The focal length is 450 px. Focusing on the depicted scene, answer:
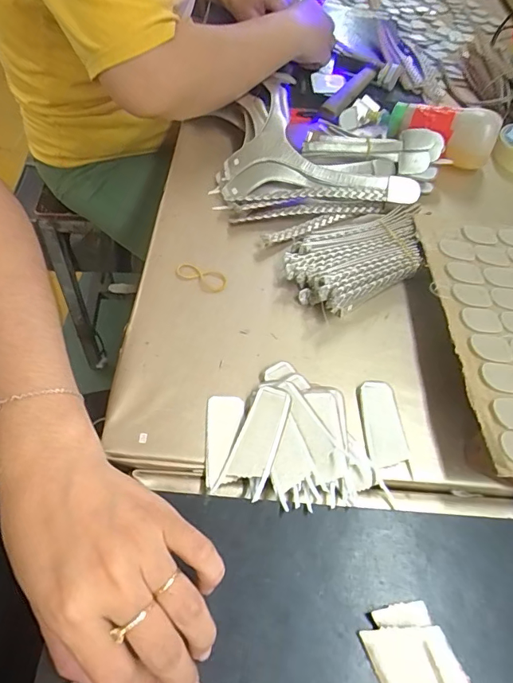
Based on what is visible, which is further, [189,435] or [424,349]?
[424,349]

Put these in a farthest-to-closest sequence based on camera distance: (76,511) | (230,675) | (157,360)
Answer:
(157,360), (230,675), (76,511)

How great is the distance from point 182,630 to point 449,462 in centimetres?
23.3

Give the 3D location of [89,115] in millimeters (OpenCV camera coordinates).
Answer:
(-233, -316, 626)

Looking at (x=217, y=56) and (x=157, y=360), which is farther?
(x=217, y=56)

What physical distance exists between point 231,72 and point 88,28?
0.155 m

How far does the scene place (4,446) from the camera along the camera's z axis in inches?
9.46

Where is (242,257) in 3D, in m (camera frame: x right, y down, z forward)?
(-0.014, -0.084, 0.448)

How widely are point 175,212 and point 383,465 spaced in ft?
1.072

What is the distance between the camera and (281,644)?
25.2 centimetres

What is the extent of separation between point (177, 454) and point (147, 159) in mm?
519

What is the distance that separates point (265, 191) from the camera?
1.567 feet

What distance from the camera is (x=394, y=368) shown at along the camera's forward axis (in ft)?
1.261

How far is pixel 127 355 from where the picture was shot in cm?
36.9

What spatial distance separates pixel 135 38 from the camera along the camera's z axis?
16.53 inches

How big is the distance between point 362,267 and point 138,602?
32.0cm

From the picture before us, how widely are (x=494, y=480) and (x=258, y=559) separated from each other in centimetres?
19.4

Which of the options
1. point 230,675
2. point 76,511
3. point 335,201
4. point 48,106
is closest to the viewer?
point 76,511

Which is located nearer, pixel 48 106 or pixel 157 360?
pixel 157 360

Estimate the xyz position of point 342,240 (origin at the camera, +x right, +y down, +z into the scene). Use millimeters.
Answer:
(84, -98, 433)

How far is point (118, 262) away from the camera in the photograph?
0.912m

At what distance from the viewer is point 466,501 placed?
1.109 feet

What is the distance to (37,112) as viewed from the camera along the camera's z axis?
2.071 feet
